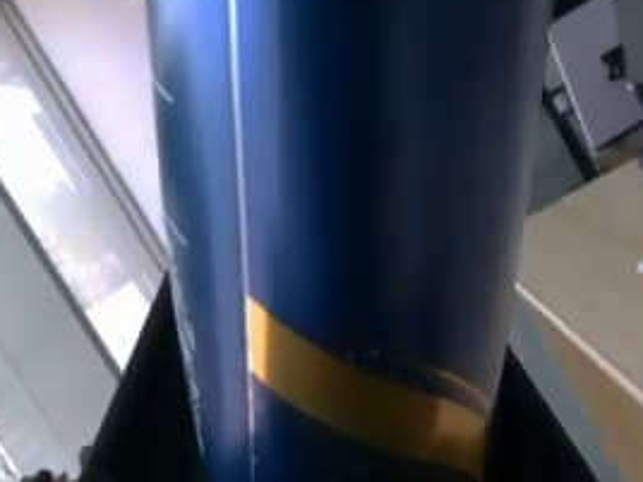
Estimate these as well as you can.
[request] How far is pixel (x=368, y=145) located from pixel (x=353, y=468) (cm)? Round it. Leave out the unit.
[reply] 3
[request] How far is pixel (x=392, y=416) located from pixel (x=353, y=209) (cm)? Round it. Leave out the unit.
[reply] 2
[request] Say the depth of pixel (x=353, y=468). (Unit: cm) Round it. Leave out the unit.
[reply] 6
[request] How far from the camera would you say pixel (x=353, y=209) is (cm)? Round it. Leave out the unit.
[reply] 6
